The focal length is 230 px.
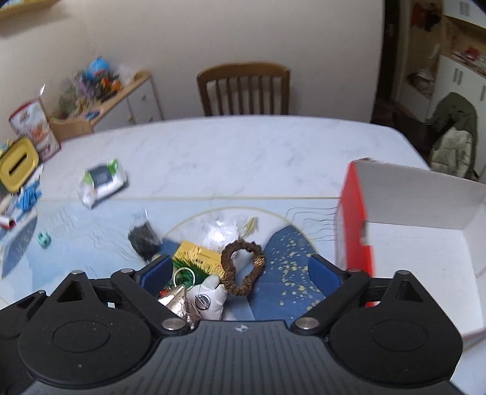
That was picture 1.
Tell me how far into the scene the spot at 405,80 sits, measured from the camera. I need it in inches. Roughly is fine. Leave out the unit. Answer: 78
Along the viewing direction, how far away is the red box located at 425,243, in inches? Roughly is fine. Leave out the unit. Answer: 11
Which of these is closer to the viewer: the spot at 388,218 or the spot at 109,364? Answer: spot at 109,364
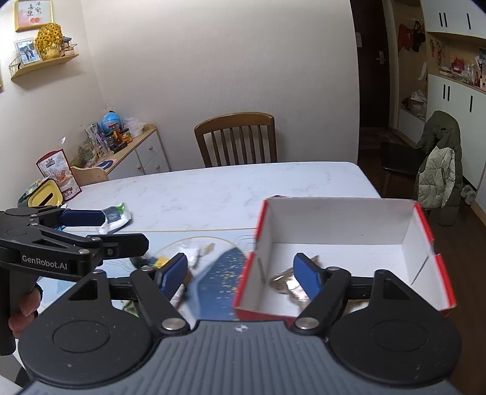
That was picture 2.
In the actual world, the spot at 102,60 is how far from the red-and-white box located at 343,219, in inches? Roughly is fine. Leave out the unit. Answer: 64
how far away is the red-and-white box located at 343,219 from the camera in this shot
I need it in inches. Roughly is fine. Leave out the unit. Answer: 15
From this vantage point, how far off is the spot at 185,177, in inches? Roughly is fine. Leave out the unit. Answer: 29
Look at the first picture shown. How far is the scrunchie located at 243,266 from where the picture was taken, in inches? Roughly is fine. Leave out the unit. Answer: 11
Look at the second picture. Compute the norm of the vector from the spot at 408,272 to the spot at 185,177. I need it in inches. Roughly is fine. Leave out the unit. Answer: 27
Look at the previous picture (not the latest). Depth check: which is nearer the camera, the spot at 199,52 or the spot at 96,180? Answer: spot at 96,180
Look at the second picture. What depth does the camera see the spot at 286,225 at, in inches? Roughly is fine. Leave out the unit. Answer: 16
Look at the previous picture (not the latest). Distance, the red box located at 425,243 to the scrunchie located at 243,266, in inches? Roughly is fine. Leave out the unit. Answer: 11
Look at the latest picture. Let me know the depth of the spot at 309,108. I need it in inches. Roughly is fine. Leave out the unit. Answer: 48
